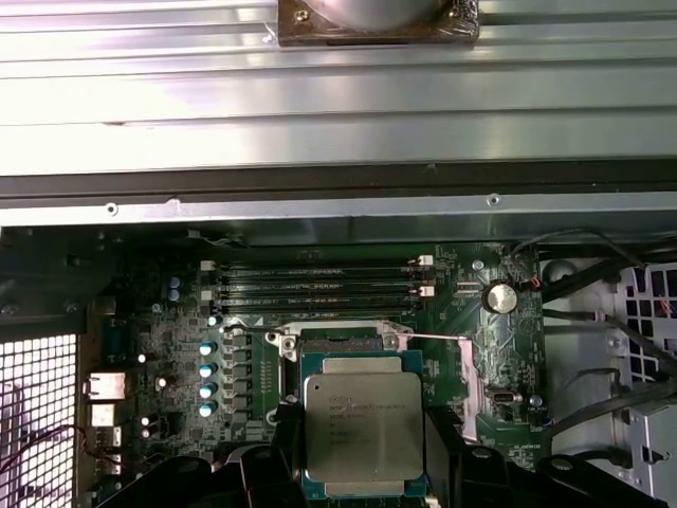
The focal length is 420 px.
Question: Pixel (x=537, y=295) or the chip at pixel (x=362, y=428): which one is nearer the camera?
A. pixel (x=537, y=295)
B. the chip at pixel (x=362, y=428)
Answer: B

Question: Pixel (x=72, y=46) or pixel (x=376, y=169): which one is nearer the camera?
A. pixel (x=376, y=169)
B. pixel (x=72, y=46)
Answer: A

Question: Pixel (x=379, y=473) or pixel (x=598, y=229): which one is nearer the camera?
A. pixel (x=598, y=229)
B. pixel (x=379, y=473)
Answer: B

